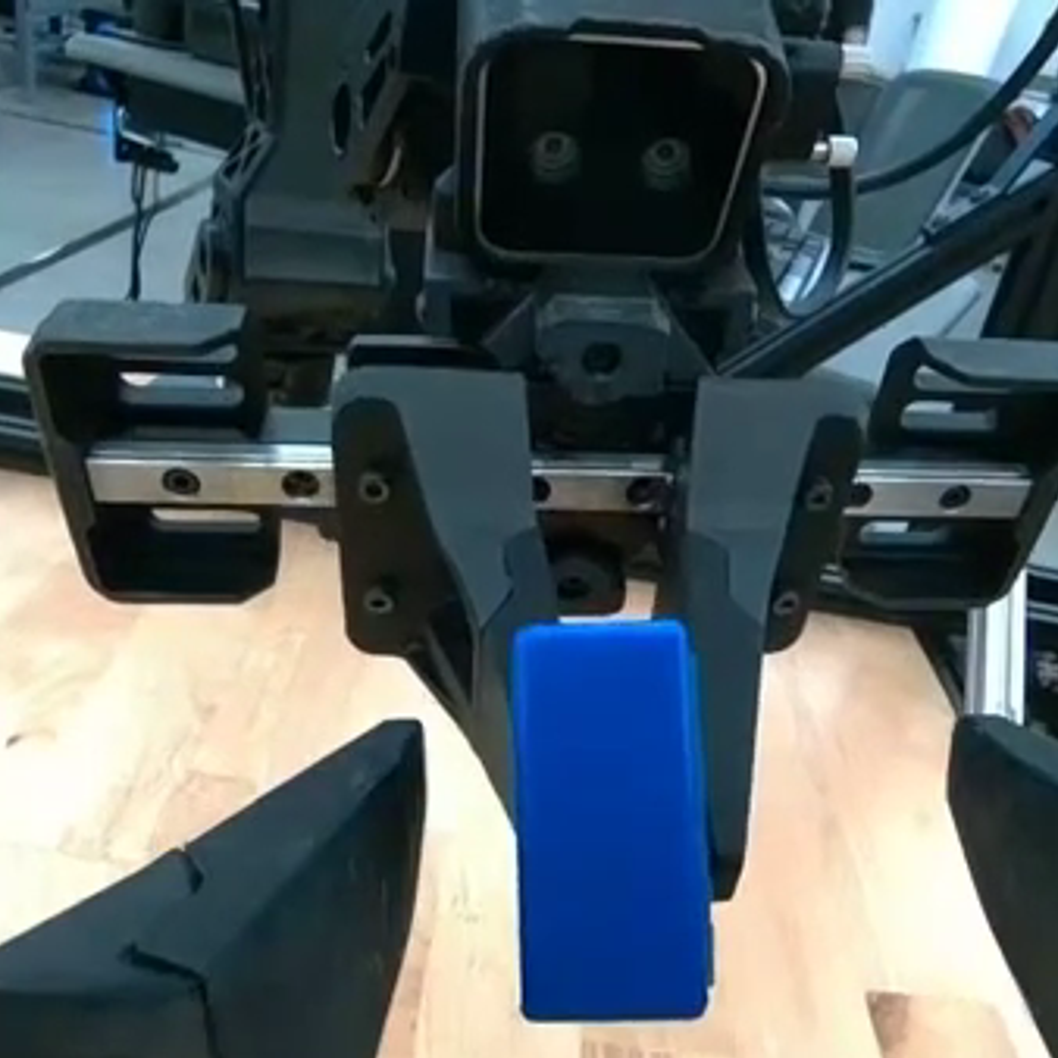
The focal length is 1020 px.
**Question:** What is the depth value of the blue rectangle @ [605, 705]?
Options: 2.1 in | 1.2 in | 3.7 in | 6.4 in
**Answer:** 3.7 in

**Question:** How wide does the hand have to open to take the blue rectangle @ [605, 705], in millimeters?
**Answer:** 17 mm.

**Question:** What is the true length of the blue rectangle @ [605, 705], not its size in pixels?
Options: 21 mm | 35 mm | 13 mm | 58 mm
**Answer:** 35 mm

